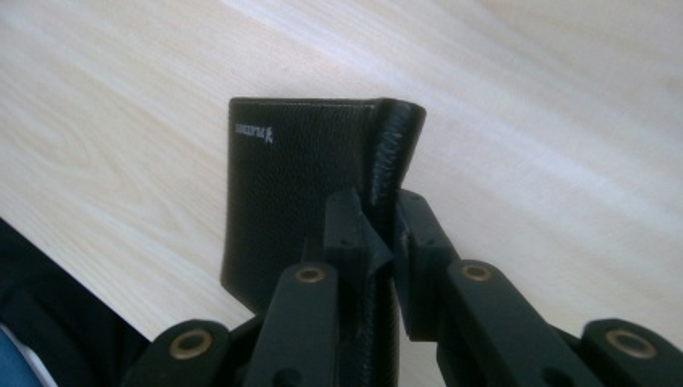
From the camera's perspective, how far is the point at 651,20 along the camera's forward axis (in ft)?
0.570

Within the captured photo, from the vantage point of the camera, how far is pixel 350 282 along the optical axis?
0.076 metres

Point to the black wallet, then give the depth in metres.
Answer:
(298, 186), 0.137 metres

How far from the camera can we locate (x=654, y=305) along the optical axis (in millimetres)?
165

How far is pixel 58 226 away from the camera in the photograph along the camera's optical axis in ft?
0.705

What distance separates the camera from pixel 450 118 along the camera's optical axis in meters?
0.185

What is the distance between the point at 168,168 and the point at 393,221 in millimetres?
162

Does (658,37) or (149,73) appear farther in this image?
(149,73)

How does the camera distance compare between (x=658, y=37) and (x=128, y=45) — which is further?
(x=128, y=45)

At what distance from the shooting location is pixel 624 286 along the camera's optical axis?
167 millimetres

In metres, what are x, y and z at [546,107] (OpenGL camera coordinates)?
(0.105, 0.044, -0.178)

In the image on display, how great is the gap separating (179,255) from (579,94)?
0.232 metres

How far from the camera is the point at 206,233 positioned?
0.658 ft

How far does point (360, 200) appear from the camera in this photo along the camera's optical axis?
0.097 meters

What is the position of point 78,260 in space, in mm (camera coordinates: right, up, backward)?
(-160, -41, -211)

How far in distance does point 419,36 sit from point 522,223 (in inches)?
4.45

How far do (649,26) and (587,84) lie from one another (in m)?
0.040

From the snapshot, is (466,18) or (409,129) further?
(466,18)
